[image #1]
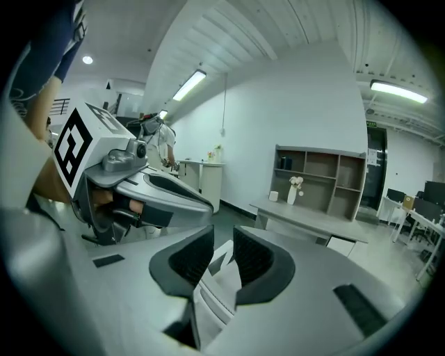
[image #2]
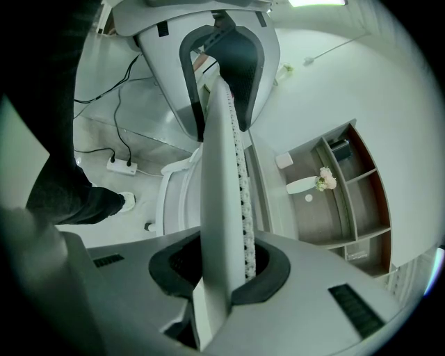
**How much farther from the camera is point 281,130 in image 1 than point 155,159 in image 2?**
344 millimetres

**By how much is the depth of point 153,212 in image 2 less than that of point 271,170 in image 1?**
560 millimetres

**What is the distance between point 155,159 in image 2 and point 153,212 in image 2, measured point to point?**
approximately 396 millimetres

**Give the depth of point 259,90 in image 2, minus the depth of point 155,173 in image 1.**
-60 millimetres

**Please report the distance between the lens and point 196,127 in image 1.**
approximately 2331 millimetres

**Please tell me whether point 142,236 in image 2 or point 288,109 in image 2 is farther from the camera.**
point 288,109 in image 2

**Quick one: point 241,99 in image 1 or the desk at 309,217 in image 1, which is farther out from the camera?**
point 241,99 in image 1

